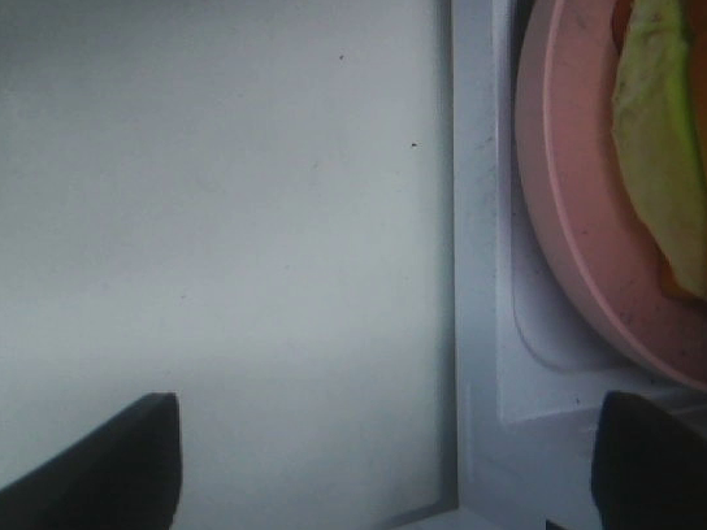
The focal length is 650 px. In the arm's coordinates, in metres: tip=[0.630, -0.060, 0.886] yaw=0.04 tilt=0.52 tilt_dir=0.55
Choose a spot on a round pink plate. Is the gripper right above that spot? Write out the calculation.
Round pink plate: pixel (601, 251)
Spot straight below the gripper: (216, 313)
Offset right in the picture ≈ 0.142 m
Offset up in the picture ≈ 0.023 m
Picture right, in the arm's axes = (cos(yaw), sin(yaw)) = (cos(0.04), sin(0.04)) = (0.999, 0.040)
Picture up, in the arm's axes = (-sin(yaw), cos(yaw)) = (-0.040, 0.999)
Move = offset right · picture right + offset up · picture up = 0.142 · (0.999, 0.040) + 0.023 · (-0.040, 0.999) = (0.141, 0.029) m
Goal = tip + move = (0.630, -0.060) + (0.141, 0.029) = (0.771, -0.031) m
Length of the move = √(0.141² + 0.029²) = 0.144 m
Lined up (within 0.02 m)? 0.144 ≥ 0.02, so no
